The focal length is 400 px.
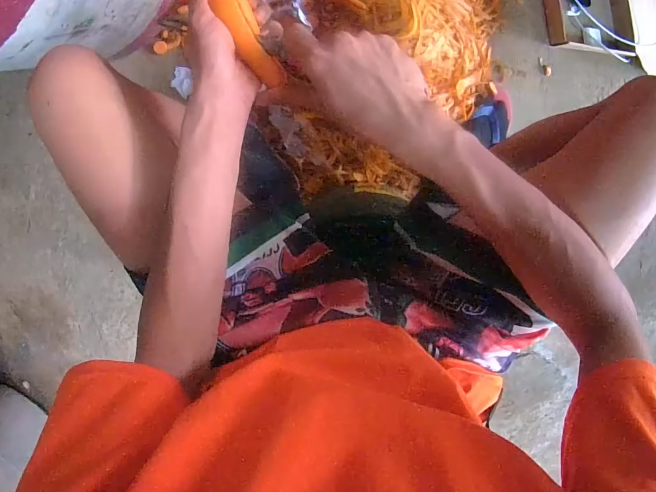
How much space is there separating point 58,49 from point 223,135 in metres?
0.201

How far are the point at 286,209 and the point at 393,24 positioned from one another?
1.313ft

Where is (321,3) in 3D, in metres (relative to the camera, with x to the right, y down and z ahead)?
(0.003, -0.418, 0.605)

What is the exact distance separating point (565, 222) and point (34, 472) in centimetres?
44.6

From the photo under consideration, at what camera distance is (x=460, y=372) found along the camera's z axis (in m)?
0.374

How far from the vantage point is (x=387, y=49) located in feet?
1.007

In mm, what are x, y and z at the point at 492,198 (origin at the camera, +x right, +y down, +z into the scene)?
(134, -37, 303)

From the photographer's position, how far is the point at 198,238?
1.097 feet

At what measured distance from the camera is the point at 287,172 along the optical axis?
2.485 feet

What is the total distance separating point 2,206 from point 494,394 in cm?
117.1

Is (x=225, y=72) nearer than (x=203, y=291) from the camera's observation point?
Yes

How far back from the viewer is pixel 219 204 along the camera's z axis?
1.132 ft

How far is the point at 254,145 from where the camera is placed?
74.8 centimetres

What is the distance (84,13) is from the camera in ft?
1.360

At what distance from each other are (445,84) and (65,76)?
0.583 metres

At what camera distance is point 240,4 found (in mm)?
303

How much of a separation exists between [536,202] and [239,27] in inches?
11.37

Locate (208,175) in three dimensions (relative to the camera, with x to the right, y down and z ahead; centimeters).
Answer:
(-10.1, -6.1, 32.8)

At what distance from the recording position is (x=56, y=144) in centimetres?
31.1
